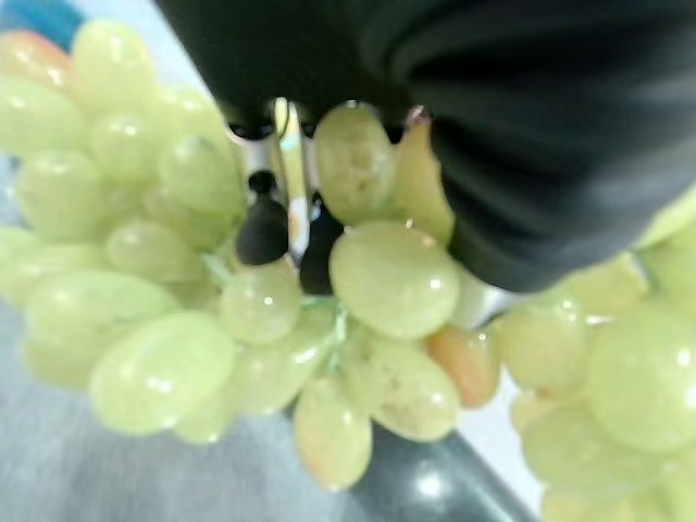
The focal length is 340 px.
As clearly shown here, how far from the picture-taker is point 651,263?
0.08 m

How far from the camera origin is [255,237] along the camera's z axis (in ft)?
0.29

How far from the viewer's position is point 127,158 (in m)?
0.10

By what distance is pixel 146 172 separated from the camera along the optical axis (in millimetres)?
104

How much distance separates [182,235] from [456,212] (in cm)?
8.1

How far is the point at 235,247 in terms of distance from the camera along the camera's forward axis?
0.09 m

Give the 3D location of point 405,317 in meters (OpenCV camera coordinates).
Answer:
(0.012, 0.008, 0.077)

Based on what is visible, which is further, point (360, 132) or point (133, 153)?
point (133, 153)

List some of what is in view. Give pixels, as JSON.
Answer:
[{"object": "grapes", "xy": [382, 282]}]

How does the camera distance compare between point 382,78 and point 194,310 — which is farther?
point 194,310

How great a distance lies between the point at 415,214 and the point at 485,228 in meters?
0.02

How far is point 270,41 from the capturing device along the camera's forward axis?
0.06 metres

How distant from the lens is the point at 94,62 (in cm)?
10.1

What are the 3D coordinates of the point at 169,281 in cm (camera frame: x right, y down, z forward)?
(-5.3, 0.0, 9.9)

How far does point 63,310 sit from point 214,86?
0.202ft

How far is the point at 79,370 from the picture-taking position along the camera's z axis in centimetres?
8.4

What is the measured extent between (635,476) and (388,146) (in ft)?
0.31
